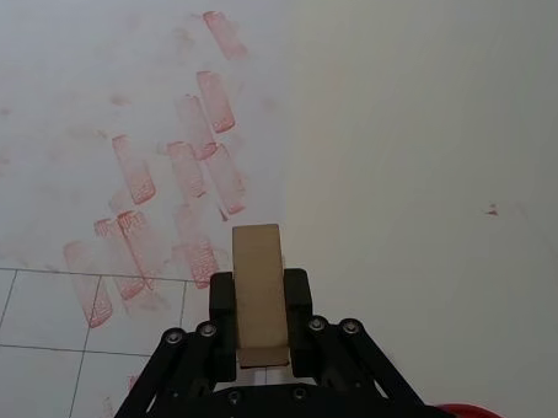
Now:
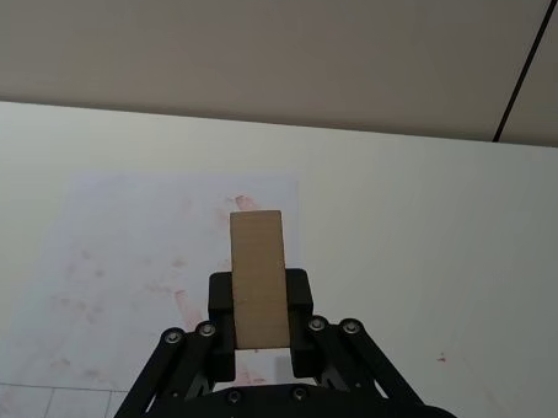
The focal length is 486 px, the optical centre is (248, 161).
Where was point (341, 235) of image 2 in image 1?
[349, 61]
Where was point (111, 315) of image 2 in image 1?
[20, 167]
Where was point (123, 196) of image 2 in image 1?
[42, 11]
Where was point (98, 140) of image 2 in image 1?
out of view
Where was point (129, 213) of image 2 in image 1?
[50, 33]
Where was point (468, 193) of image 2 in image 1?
[527, 8]
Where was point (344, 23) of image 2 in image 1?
out of view
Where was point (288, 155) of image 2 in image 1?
out of view
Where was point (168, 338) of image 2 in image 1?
on the gripper
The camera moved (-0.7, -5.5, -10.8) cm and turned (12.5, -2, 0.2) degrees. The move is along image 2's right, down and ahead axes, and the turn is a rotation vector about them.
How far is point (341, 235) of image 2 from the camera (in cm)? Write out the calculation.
Same point in image 1: (349, 61)
Lens distortion: small
Without the rotation = (349, 61) rotated by (-12.5, 2, -0.2) degrees = (364, 168)
Disparity in y = 168 − 235 = -67 px
Pixels from centre = 168 − 161 = 7 px
Depth = (focal length × move down − pixels from centre × move ahead) ÷ disparity = (486 × (-5.5) − 7 × (-10.8)) ÷ (-67) = (-2673 − (-75.6)) ÷ (-67) = -2597.4 ÷ (-67) = 38.8 cm
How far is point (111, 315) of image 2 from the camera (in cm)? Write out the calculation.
Same point in image 1: (20, 167)
Lens distortion: small
Without the rotation = (20, 167) rotated by (-12.5, 2, -0.2) degrees = (35, 275)
Disparity in x = 35 − 111 = -76 px
Pixels from centre = 35 − 248 = -213 px
Depth = (focal length × move right − pixels from centre × move ahead) ÷ disparity = (486 × (-0.7) − (-213) × (-10.8)) ÷ (-76) = (-340.2 − 2300.4) ÷ (-76) = -2640.6 ÷ (-76) = 34.7 cm
